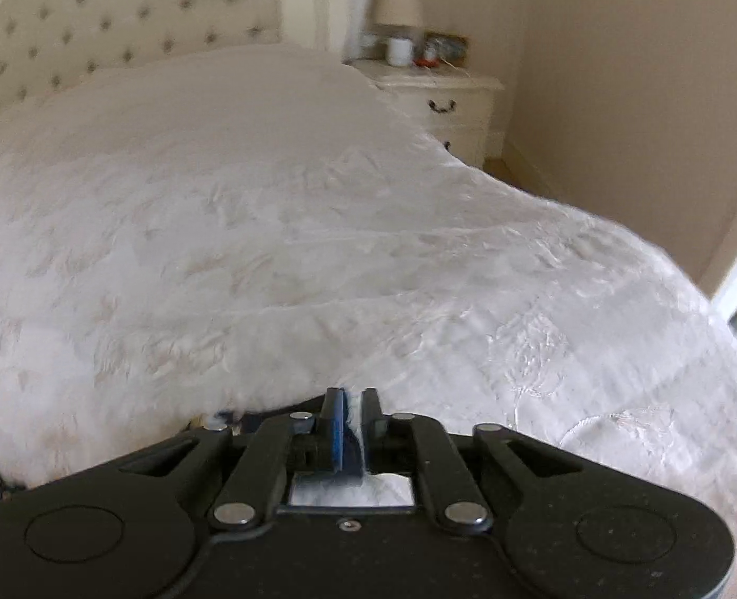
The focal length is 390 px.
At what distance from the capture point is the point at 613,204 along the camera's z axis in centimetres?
123.1

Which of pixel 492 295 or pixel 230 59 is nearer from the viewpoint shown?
pixel 492 295

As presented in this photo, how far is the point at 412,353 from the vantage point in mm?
215

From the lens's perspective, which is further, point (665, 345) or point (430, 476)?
point (665, 345)

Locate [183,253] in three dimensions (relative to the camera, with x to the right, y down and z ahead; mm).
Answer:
(-209, -53, 407)

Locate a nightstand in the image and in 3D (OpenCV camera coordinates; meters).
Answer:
(445, 94), at (0.275, -0.719, 1.224)

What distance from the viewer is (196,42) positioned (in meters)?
1.044

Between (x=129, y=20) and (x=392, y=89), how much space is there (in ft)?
3.108

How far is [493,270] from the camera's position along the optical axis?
0.249 metres

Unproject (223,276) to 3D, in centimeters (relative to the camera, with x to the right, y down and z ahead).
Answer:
(-14.4, -2.4, 37.0)

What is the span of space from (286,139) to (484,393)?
53.8 cm

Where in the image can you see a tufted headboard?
(101, 20)

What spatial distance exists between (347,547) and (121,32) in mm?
1519

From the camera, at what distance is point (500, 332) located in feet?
0.700

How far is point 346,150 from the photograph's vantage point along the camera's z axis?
1.774 feet

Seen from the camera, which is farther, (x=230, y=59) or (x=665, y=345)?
(x=230, y=59)

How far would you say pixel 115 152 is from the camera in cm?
62.8

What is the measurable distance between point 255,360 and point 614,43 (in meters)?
1.525

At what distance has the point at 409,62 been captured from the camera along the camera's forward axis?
1245 mm
